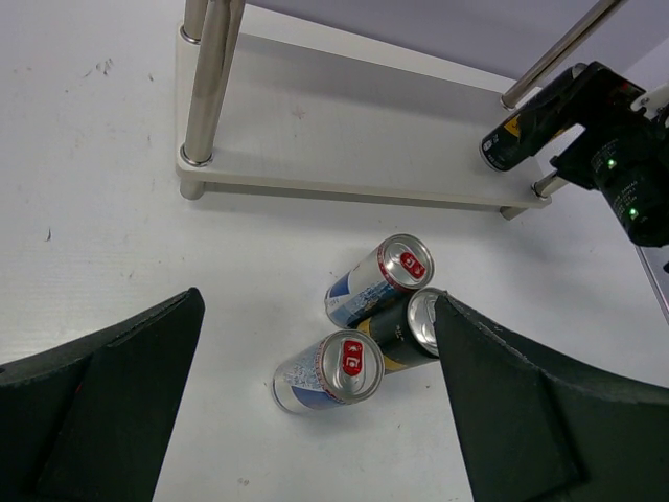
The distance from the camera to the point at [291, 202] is 485 millimeters.
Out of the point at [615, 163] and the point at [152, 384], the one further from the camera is the point at [615, 163].
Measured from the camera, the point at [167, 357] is 121 millimeters away.
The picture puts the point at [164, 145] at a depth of 450 millimeters.
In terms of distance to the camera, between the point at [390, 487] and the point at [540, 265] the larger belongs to the point at [540, 265].
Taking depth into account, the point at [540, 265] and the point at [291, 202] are 391 millimeters apart.
